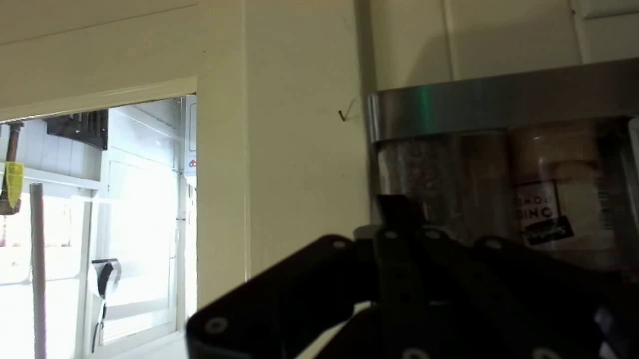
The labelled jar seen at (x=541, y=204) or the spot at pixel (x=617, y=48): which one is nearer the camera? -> It's the labelled jar seen at (x=541, y=204).
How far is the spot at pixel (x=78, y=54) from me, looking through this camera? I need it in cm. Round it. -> The camera is 49 cm from the spot at pixel (x=78, y=54).
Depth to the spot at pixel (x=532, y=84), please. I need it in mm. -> 165 mm.
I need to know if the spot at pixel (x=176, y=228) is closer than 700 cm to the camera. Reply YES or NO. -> YES
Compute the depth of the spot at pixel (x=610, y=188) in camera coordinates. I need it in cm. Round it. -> Close to 19 cm.
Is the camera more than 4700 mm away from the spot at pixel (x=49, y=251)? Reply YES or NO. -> NO
